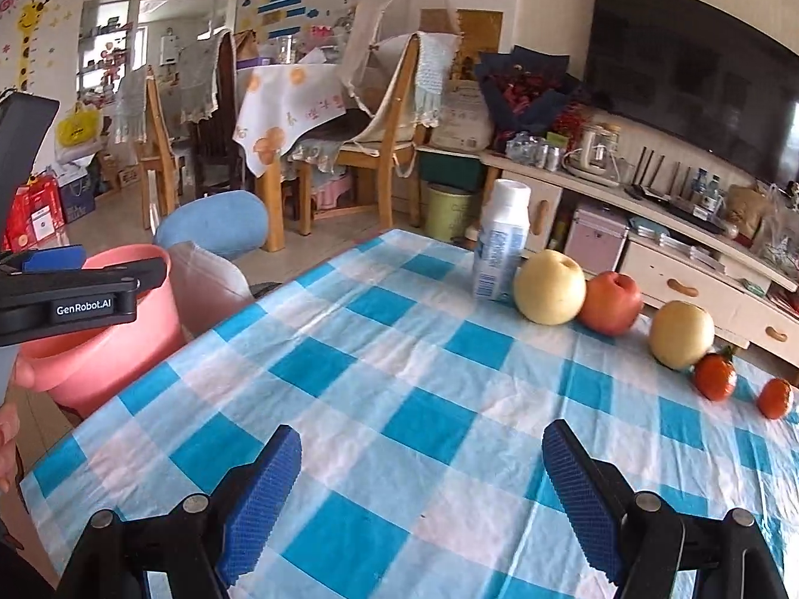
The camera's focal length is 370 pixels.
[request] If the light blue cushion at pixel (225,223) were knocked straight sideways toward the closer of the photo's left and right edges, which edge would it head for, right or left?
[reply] Left.
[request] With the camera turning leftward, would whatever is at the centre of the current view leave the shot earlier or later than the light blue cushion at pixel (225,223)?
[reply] Earlier.
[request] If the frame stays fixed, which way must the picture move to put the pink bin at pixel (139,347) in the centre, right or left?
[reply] Right.
